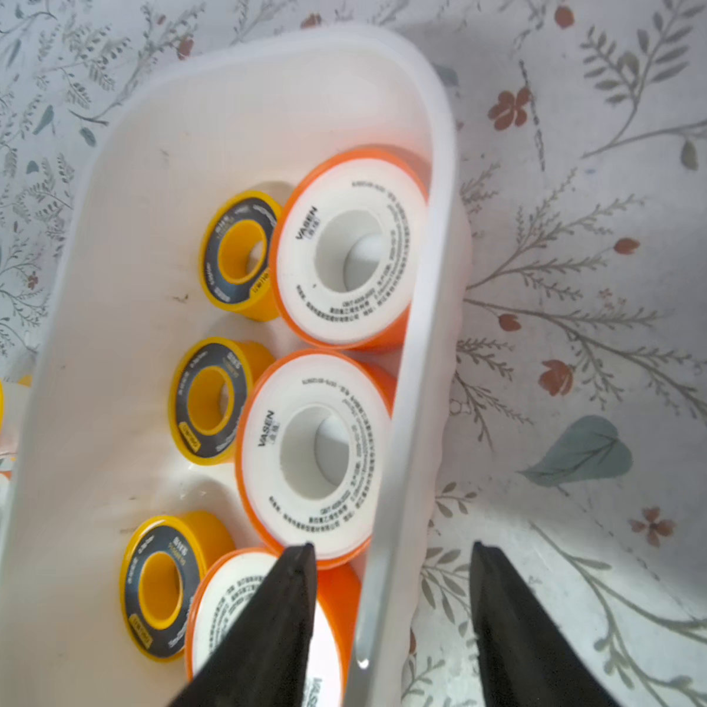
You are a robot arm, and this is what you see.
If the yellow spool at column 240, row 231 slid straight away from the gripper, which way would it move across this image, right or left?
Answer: left
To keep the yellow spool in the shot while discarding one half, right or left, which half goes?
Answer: right
